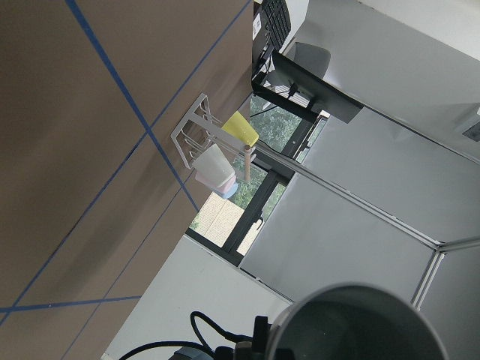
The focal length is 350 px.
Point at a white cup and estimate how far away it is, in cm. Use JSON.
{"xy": [212, 164], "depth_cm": 78.2}
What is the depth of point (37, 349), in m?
0.774
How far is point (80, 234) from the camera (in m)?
0.671
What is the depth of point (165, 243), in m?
1.241
